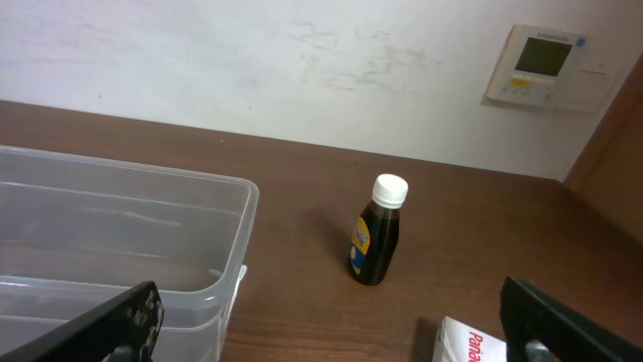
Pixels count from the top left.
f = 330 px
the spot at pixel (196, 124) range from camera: 61.6 cm
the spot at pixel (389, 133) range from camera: 64.2 cm
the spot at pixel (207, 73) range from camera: 57.2 cm
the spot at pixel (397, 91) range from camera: 60.1 cm
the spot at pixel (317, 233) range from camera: 39.7 cm
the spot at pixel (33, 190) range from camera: 27.6 cm
